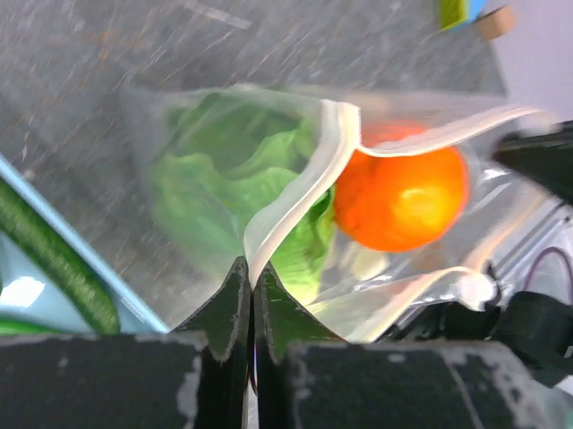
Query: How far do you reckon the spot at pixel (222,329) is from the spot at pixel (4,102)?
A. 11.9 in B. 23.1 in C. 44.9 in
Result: A
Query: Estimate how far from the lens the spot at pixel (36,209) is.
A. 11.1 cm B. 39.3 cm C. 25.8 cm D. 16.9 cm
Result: C
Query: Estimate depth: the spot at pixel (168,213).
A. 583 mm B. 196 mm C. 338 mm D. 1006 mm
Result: C
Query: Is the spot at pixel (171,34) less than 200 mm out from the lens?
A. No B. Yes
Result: A
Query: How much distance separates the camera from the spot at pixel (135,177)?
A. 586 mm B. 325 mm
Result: B
